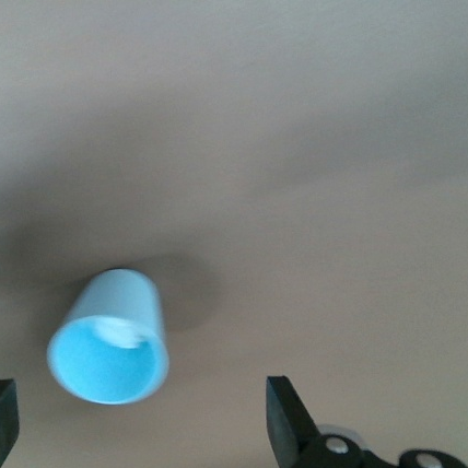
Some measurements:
Query: Right or left: which way to slide the gripper toward the cup located at 109,340?
Result: The cup located at 109,340? left.
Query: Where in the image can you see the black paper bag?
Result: This photo doesn't show any black paper bag.
